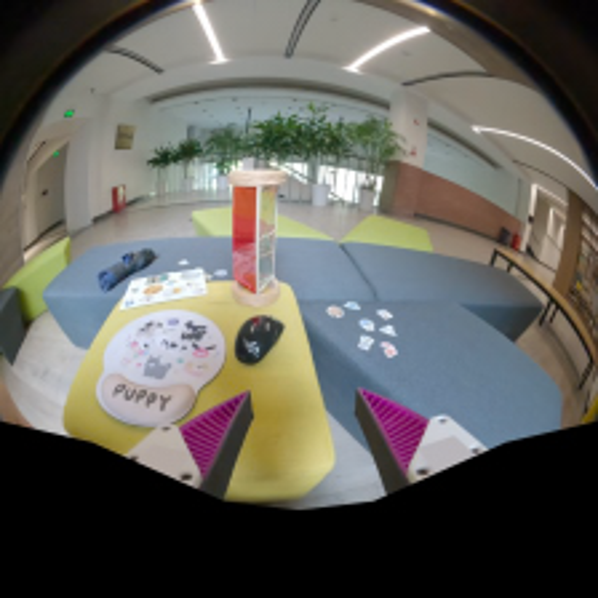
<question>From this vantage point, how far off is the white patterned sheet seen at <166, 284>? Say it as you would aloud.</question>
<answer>fifty centimetres</answer>
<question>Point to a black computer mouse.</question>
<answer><257, 340></answer>
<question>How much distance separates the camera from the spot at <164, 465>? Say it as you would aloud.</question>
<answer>six centimetres</answer>
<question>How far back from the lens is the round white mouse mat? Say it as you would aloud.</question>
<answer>thirty centimetres</answer>
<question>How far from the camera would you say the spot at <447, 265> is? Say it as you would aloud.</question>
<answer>ninety-four centimetres</answer>
